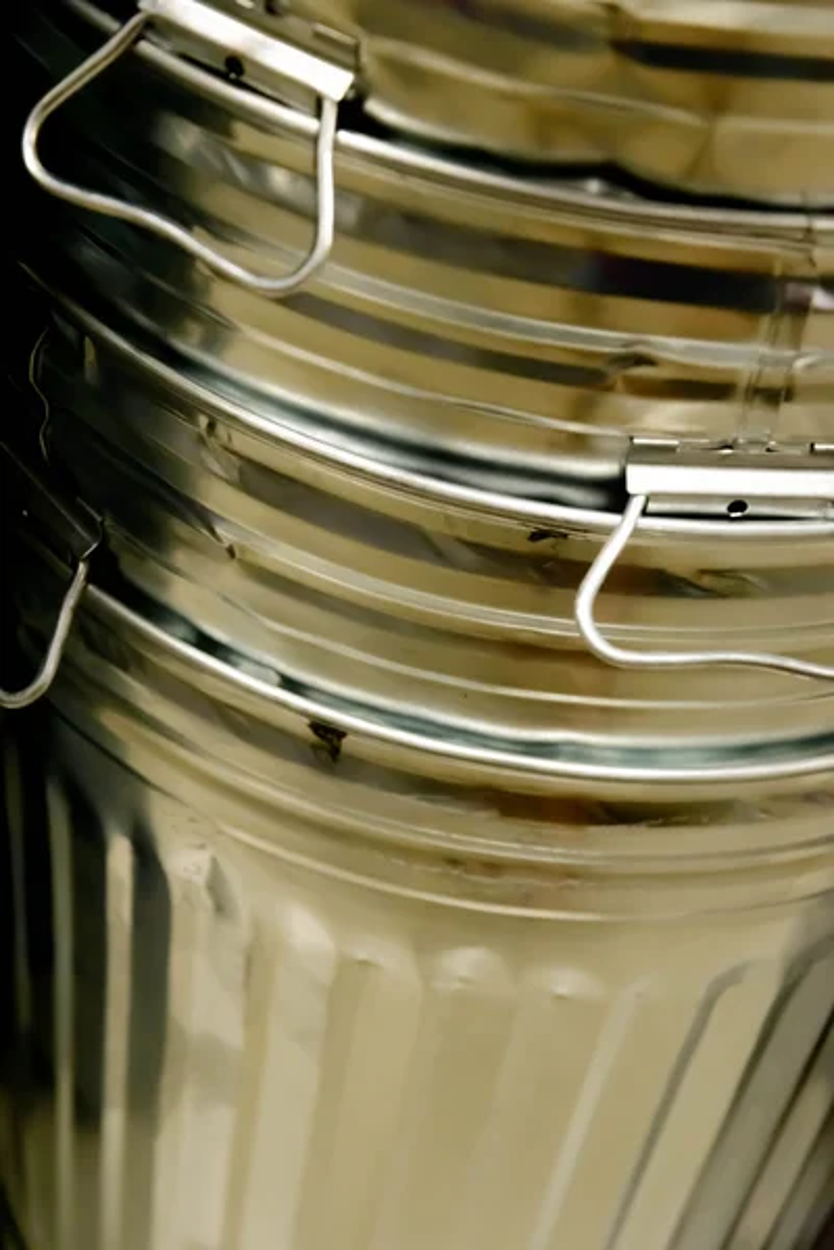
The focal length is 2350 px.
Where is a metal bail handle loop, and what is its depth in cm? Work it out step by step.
Position in the image: (157, 217)
Endpoints: (36, 105), (332, 246)
Size in pixels = √((332 − 36)² + (246 − 105)²) = 328 px
Physical size ≈ 11.5 cm
Depth = focal length × physical size / size in pixels = 2350 × 11.5 / 328 = 82.4 cm
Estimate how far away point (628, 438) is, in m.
0.846
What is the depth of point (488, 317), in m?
0.825
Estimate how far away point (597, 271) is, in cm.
80.9
